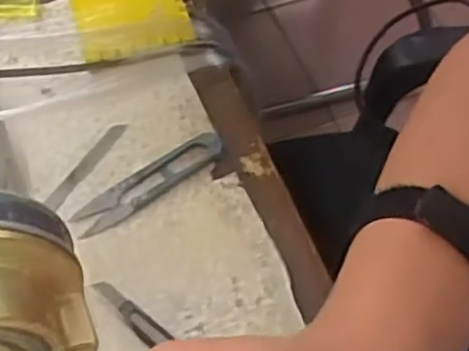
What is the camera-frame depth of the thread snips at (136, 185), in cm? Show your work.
Edges: (73, 224), (217, 134)
Physical size parallel to the image plane ≈ 10.5 cm
Apparent size = sqrt((217 - 73)^2 + (224 - 134)^2) = 170 px
Focal length ≈ 740 px
Depth = focal length * physical size / apparent size = 740 * 10.5 / 170 = 45.7 cm
